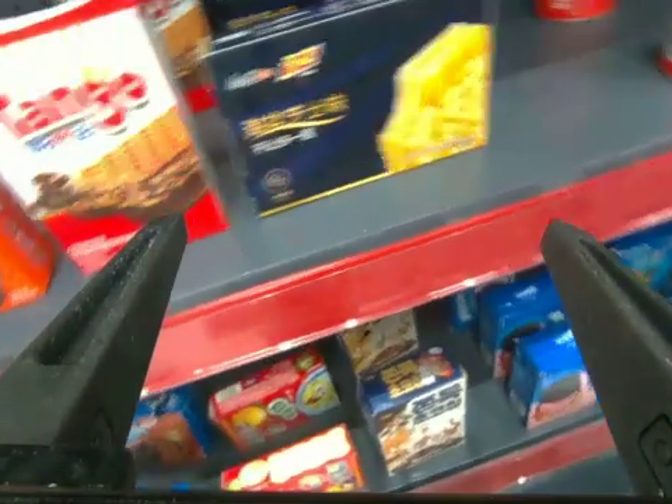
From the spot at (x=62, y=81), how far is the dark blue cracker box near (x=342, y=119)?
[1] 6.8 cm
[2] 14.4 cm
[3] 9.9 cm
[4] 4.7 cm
[2] 14.4 cm
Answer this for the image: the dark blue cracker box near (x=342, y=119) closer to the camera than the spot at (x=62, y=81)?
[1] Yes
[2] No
[2] No
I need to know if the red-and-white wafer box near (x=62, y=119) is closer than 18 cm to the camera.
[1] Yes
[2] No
[2] No
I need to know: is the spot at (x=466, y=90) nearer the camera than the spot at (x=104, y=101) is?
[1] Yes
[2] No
[2] No
